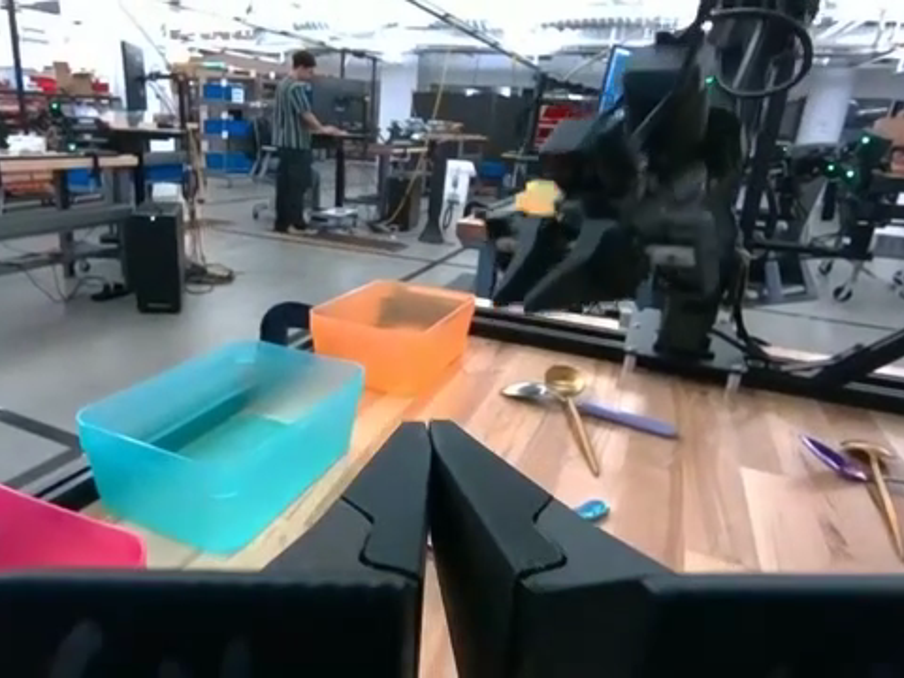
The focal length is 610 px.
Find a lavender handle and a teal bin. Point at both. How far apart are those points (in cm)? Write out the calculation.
Lavender handle: at (639, 422), depth ~ 56.0 cm
Teal bin: at (215, 439), depth ~ 48.9 cm
Difference in the image plane ~ 37.1 cm
Depth difference = 56.0 - 48.9 = 7.1 cm
Straight-line distance = sqrt(difference in the image plane**2 + depth difference**2) = sqrt(37.1**2 + 7.1**2) = 37.8 cm
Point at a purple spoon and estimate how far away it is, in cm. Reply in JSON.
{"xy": [831, 458], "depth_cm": 50.4}
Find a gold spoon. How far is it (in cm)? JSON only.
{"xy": [567, 379], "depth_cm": 62.4}
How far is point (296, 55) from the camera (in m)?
4.87
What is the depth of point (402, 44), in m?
4.75
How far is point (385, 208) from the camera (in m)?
5.28
